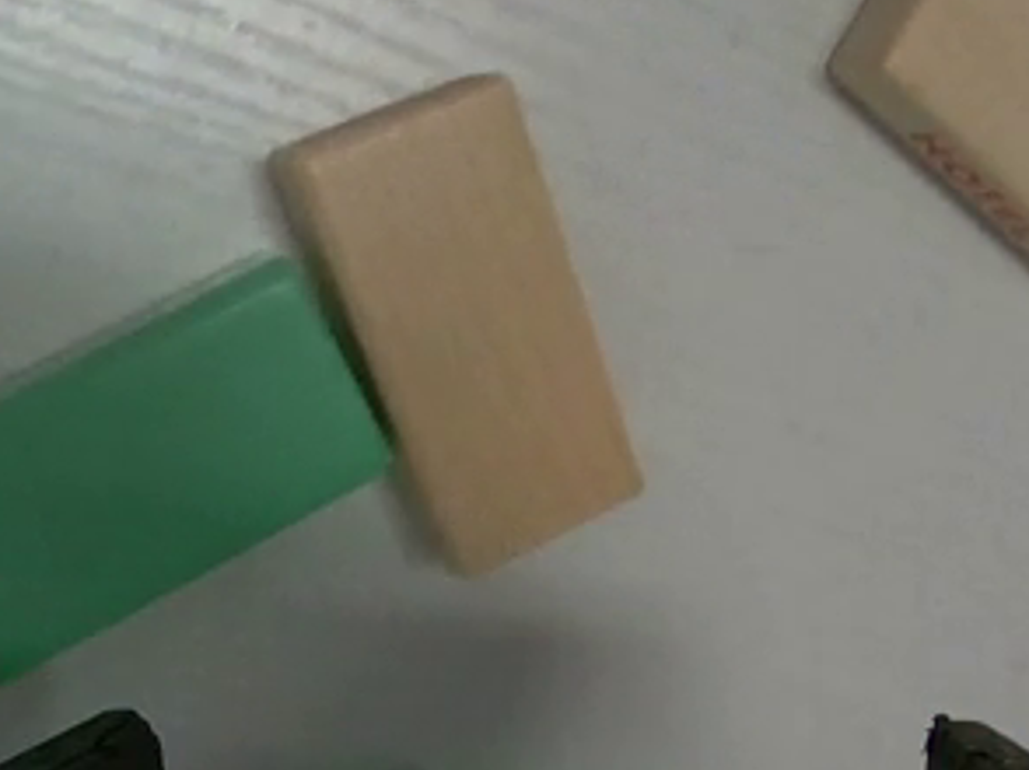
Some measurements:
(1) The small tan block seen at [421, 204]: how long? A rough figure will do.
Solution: 59mm.
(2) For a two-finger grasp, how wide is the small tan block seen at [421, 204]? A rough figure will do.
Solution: 29mm.
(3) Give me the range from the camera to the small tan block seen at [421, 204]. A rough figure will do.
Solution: 169mm.
